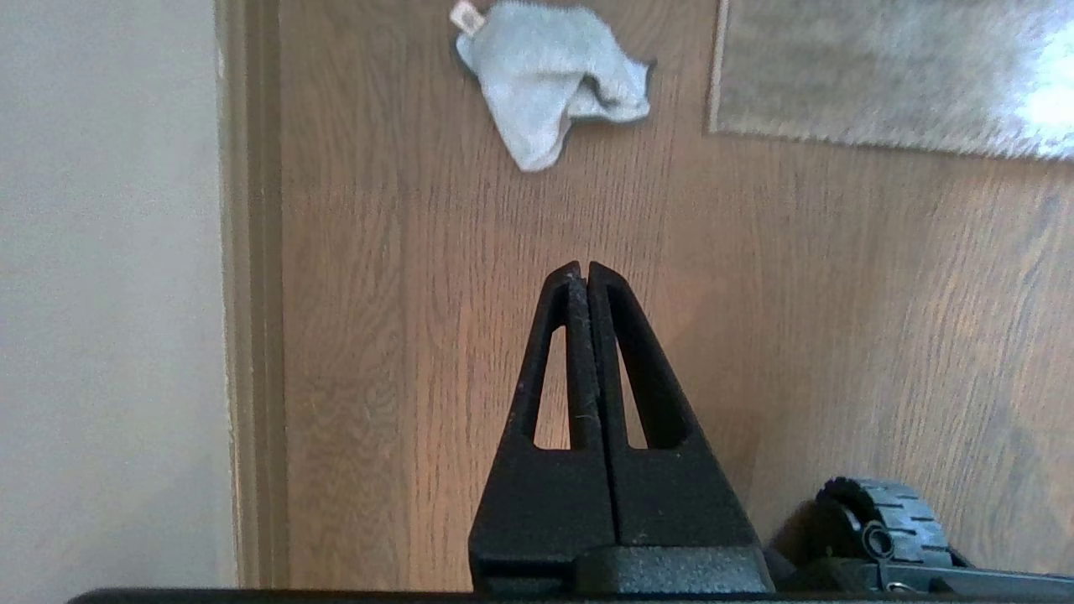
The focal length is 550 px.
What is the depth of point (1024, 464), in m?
0.58
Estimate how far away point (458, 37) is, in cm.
47.6
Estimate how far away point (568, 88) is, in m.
0.46
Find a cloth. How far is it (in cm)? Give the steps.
Position in the image: (554, 80)
Opposite edges: (482, 95), (610, 29)
Size in the image = √((610 - 482)² + (95 - 29)²) = 144 px
Actual size ≈ 12.0 cm
Depth = focal length × actual size / size in the image = 550 × 12.0 / 144 = 45.8 cm
